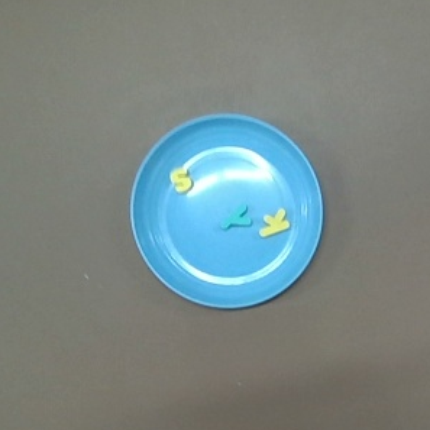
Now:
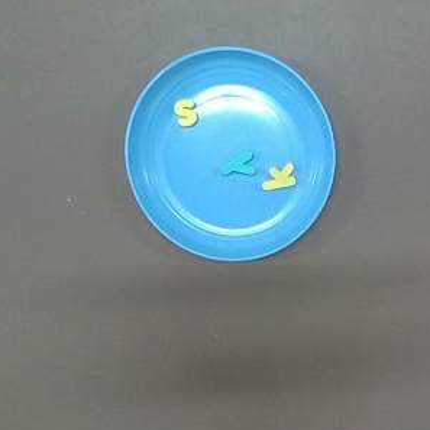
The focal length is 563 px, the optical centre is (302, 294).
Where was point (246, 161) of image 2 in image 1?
[242, 213]
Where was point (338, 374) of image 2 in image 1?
[362, 402]
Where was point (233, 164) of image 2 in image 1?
[230, 218]
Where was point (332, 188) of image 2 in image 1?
[324, 225]
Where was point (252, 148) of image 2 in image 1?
[245, 201]
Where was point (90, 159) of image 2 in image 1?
[101, 236]
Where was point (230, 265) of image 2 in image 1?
[242, 312]
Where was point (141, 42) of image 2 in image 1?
[133, 127]
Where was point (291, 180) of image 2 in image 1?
[285, 223]
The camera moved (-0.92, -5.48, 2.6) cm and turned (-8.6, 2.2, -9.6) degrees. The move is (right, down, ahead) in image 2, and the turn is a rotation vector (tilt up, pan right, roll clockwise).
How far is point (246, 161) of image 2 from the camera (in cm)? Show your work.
Match in image 1: (242, 213)
Lens distortion: small
With the camera's turn undone = (242, 213) rotated by (8.6, -2.2, 9.6) degrees = (240, 113)
Shift in y = 113 - 161 = -48 px
Pixels from centre = 113 - 294 = -181 px
Depth = (focal length * move down - pixels from centre * move ahead) / shift = (563 * (-5.48) - (-181) * 2.6) / (-48) = (-3085.24 - (-470.6)) / (-48) = -2614.64 / (-48) = 54.5 cm
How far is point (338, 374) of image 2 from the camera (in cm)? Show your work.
Match in image 1: (362, 402)
Lens distortion: small
With the camera's turn undone = (362, 402) rotated by (8.6, -2.2, 9.6) degrees = (328, 323)
Shift in y = 323 - 374 = -51 px
Pixels from centre = 323 - 294 = 29 px
Depth = (focal length * move down - pixels from centre * move ahead) / shift = (563 * (-5.48) - 29 * 2.6) / (-51) = (-3085.24 - 75.4) / (-51) = -3160.64 / (-51) = 62.0 cm
